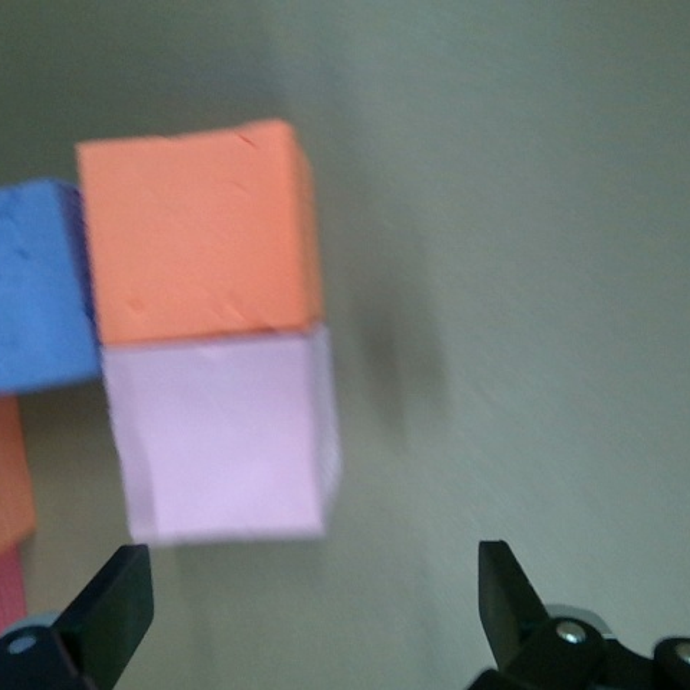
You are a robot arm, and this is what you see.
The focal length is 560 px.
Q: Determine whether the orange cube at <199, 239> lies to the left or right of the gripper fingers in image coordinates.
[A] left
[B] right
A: A
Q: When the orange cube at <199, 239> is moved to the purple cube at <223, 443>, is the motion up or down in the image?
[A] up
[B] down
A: B
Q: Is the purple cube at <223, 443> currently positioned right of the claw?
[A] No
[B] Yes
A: A
